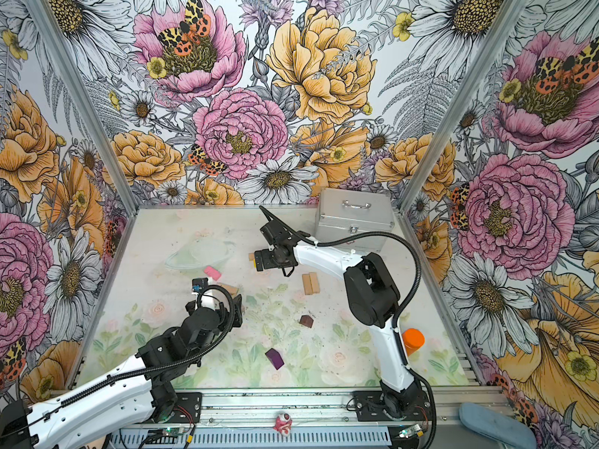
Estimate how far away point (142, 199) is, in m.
1.252
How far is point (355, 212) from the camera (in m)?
1.025
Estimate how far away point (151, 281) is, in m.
1.009
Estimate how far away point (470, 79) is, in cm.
85.2
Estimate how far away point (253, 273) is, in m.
1.027
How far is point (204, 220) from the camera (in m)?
1.240
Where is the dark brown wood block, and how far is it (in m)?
(306, 320), 0.898 m
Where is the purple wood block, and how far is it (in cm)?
(274, 357), 83.0 cm
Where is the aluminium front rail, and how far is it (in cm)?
(363, 414), 74.1 cm
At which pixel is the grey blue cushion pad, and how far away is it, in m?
(488, 422), 0.710 m
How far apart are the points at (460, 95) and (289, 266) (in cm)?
76.0
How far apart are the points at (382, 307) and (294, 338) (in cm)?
37.7
